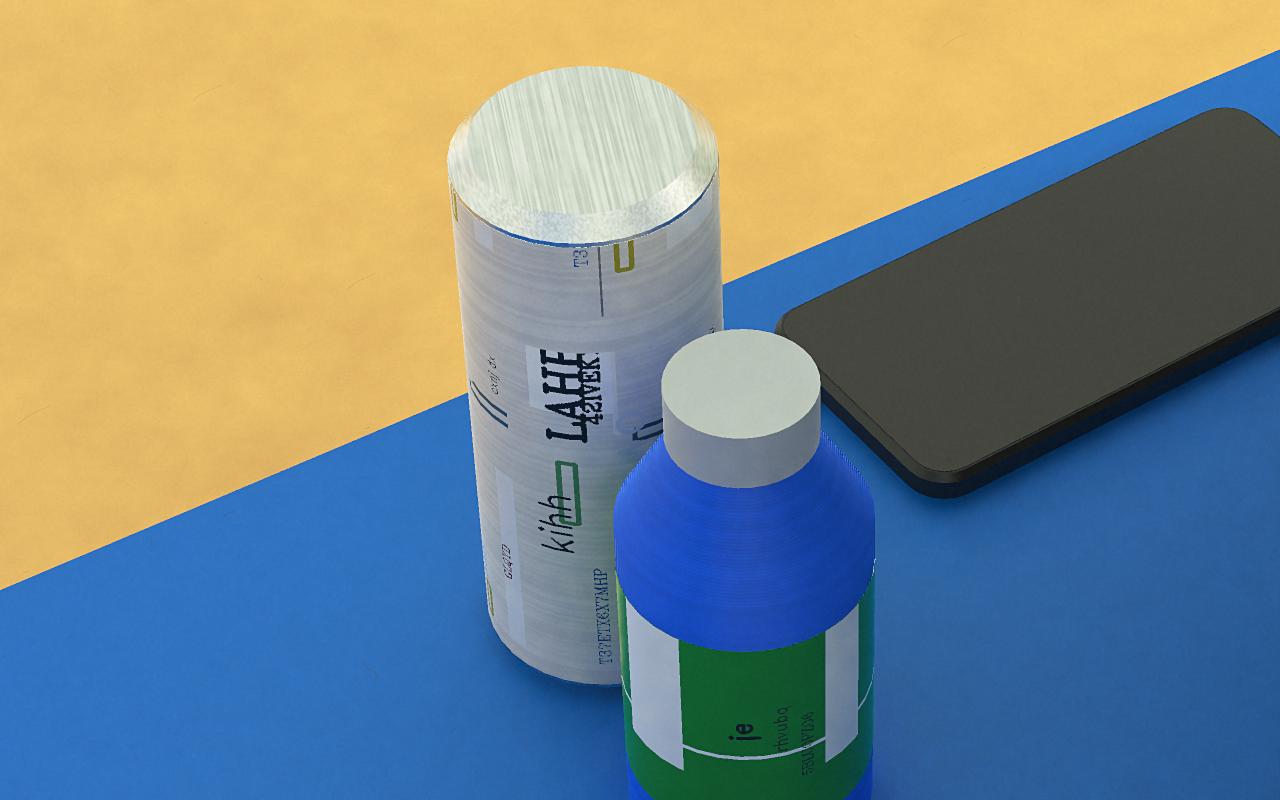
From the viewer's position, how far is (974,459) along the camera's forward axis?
845 mm

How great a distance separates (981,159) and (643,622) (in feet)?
3.91

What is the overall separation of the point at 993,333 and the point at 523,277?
0.18 metres

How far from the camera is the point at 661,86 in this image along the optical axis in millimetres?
746

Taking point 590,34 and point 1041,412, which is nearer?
point 1041,412

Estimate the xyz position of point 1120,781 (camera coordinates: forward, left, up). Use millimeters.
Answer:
(787, -100, -80)

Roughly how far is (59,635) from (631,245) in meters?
0.18

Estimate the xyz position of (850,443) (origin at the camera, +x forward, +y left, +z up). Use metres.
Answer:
(0.862, -0.048, -0.010)

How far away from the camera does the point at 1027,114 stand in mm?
1925

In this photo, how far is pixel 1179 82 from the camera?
1.94 meters

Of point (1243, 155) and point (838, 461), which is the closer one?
point (838, 461)

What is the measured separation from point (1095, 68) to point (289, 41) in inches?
16.64

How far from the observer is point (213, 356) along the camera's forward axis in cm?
181.5

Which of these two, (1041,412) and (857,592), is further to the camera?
(1041,412)

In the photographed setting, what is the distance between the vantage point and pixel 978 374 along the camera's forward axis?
865 mm

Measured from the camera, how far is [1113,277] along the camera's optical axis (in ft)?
2.91

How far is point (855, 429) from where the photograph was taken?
86.1 cm
